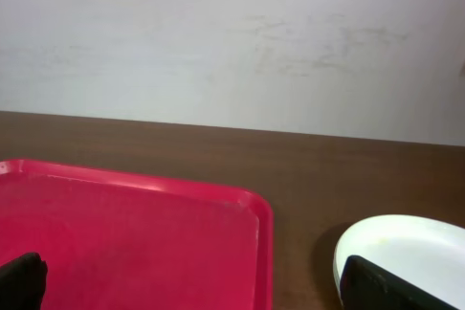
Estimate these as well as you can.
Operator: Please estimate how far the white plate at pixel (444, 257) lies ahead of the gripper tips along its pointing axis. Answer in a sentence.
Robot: The fingertips would draw level with the white plate at pixel (444, 257) after a forward move of 6.9 inches.
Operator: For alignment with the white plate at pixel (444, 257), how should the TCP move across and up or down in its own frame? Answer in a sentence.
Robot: The in-plane displacement from the gripper axis to the white plate at pixel (444, 257) amounts to 10.2 inches to the right and 6.1 inches down.
